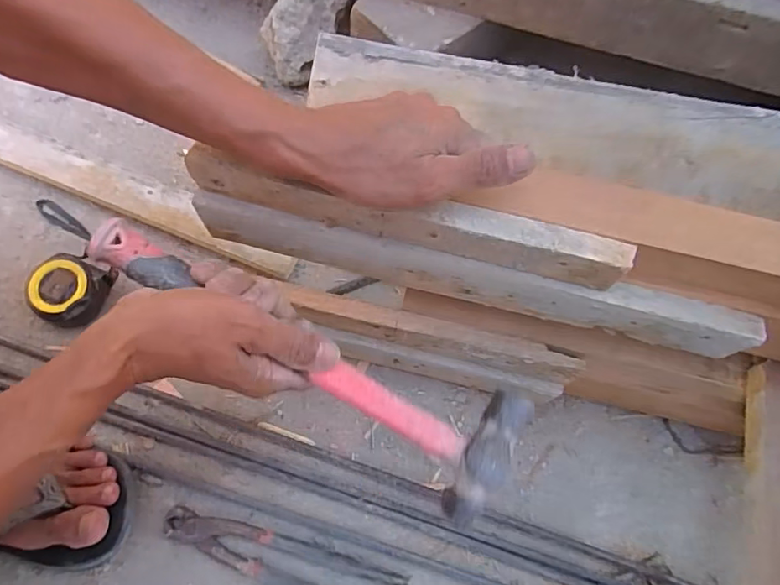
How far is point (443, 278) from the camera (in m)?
0.40
